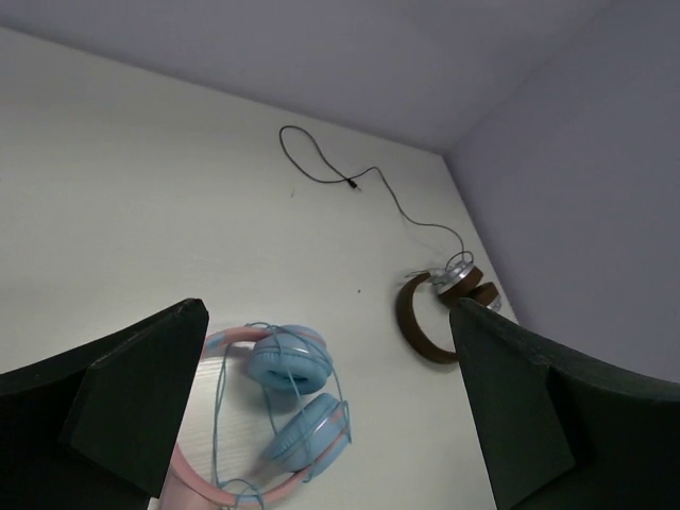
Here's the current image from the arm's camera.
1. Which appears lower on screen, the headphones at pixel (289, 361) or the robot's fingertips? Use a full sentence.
The headphones at pixel (289, 361) is lower in the photo.
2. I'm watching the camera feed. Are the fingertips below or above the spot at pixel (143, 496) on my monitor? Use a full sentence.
The fingertips appear above the spot at pixel (143, 496) in the image.
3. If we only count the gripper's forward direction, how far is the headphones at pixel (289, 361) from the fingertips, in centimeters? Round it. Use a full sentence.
In the pointing direction, the distance still to close between the jaws and the headphones at pixel (289, 361) is 10 cm.
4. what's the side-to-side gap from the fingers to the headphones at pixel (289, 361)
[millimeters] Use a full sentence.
To be in line with the headphones at pixel (289, 361), the fingertips should slide 47 mm to the left.
